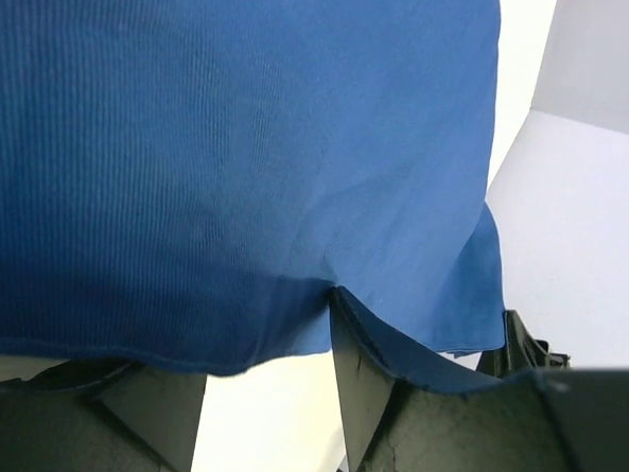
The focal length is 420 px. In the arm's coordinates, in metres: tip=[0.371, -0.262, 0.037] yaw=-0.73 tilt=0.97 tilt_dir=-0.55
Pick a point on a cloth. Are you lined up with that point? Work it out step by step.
Cloth: pixel (181, 160)
Going straight down, the gripper lands at: (273, 292)
Error right in the image ≈ -0.031 m
Error up in the image ≈ 0.069 m
Image right, in the arm's axes = (cos(yaw), sin(yaw)) = (cos(-0.73), sin(-0.73)) = (0.745, -0.667)
Image up, in the arm's axes = (-sin(yaw), cos(yaw)) = (0.667, 0.745)
Move = error right × image right + error up × image up = -0.031 × (0.745, -0.667) + 0.069 × (0.667, 0.745) = (0.023, 0.072) m
Target = tip + move = (0.371, -0.262) + (0.023, 0.072) = (0.394, -0.190) m
Distance to move = √(0.023² + 0.072²) = 0.076 m
Lined up (within 0.02 m)? 0.076 ≥ 0.02, so no
